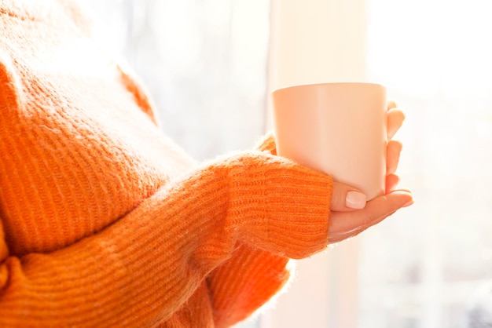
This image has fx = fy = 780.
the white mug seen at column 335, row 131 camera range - 578 millimeters
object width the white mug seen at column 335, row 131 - 75 millimeters
